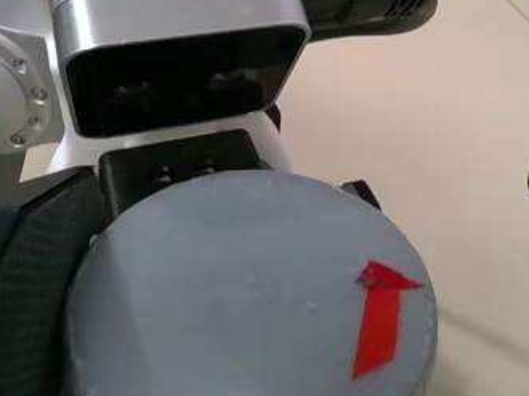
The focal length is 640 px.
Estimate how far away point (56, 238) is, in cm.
8.0
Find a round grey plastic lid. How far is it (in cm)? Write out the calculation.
Location: (218, 299)
Edges: (70, 352), (435, 318)
Size in pixels = √((435 − 70)² + (352 − 318)²) = 367 px
True size ≈ 4.2 cm
Depth = focal length × true size / size in pixels = 640 × 4.2 / 367 = 7.3 cm
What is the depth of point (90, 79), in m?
0.10
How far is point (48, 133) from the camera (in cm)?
21.7
